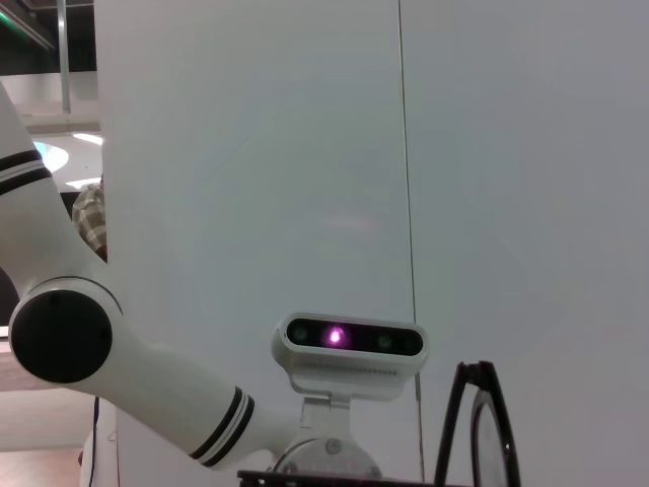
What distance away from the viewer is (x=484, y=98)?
770mm

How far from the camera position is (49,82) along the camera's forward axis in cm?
420.4

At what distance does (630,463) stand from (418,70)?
55.3 centimetres

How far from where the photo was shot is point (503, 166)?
0.770 metres

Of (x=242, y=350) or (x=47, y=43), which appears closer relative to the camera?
(x=242, y=350)

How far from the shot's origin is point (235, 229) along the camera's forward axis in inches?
31.37

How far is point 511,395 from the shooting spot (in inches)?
30.37

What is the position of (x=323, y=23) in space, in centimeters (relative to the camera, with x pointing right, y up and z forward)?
(-1.0, 28.3, 79.0)

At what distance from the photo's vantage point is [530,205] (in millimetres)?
768

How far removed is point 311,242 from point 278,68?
229mm

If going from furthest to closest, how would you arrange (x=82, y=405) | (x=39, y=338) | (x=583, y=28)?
(x=82, y=405), (x=583, y=28), (x=39, y=338)

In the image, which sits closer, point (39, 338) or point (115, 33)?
point (39, 338)

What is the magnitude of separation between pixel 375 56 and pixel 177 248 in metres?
0.354

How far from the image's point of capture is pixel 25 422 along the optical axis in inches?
151.47

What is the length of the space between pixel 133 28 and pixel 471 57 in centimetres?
43.7

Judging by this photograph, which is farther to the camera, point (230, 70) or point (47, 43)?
point (47, 43)

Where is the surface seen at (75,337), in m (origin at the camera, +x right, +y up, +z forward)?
(-0.160, -0.058, 0.386)

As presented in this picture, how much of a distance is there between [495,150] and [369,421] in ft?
1.236

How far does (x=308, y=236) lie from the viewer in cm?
78.9

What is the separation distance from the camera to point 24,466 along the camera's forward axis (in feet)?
11.567

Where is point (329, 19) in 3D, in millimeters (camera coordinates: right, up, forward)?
(-3, 288, 789)

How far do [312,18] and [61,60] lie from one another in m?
3.926

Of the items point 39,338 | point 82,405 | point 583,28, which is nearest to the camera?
point 39,338
